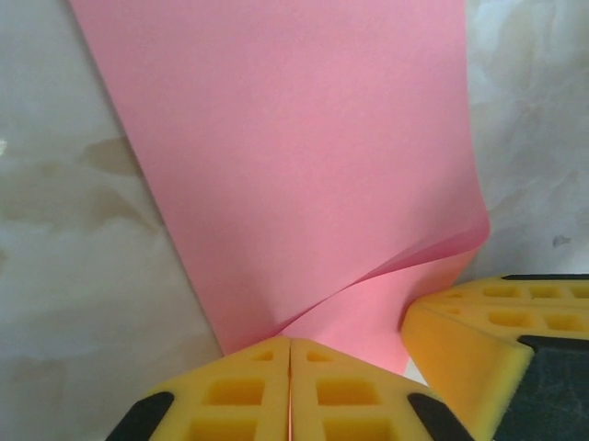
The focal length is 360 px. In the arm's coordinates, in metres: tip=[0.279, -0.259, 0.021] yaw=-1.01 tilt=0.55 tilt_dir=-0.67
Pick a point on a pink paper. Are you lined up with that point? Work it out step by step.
Pink paper: pixel (297, 128)
Where the gripper would land: (277, 339)
Gap right in the picture ≈ 0.006 m
Gap up in the picture ≈ 0.056 m
Picture right, in the arm's axes = (cos(yaw), sin(yaw)) = (cos(-1.01), sin(-1.01)) = (0.532, -0.847)
Picture up, in the arm's axes = (-sin(yaw), cos(yaw)) = (0.847, 0.532)
Move = gap right × picture right + gap up × picture up = 0.006 × (0.532, -0.847) + 0.056 × (0.847, 0.532) = (0.051, 0.025) m
Goal = tip + move = (0.279, -0.259) + (0.051, 0.025) = (0.330, -0.234) m
Distance to move = √(0.051² + 0.025²) = 0.057 m
Lined up (within 0.02 m)? 0.057 ≥ 0.02, so no
